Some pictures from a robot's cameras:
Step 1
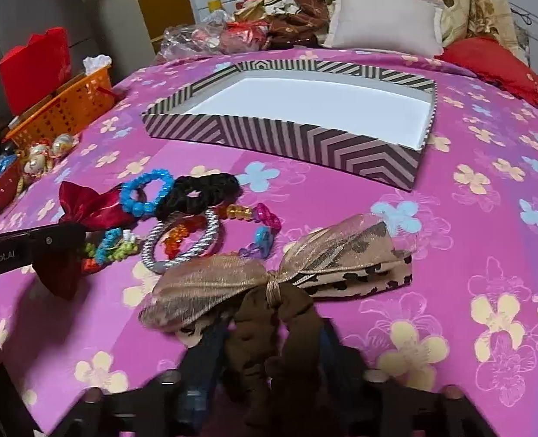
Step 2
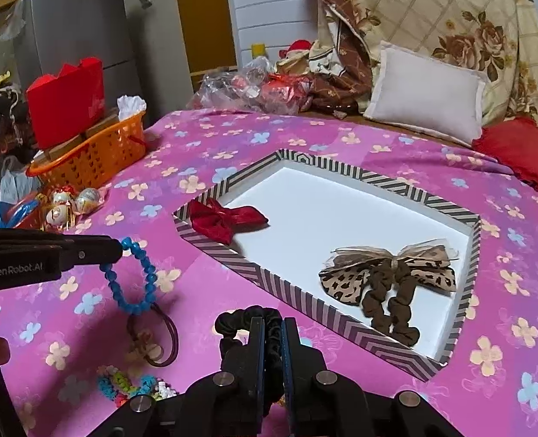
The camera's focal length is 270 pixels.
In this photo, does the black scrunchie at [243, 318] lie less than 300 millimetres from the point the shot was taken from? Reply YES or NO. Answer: YES.
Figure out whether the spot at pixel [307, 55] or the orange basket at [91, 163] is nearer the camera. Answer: The orange basket at [91, 163].
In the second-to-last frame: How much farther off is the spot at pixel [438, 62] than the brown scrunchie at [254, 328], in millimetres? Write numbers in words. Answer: Three hundred twenty-seven millimetres.
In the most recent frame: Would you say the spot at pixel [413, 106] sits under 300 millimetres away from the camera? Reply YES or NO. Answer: NO.
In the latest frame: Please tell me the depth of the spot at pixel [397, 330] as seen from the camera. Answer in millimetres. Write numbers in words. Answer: One hundred eighty-six millimetres.
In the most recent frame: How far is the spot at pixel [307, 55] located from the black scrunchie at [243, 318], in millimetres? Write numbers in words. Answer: One thousand seventy millimetres.
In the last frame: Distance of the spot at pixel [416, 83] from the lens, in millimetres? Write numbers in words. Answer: Seven hundred thirty-two millimetres.
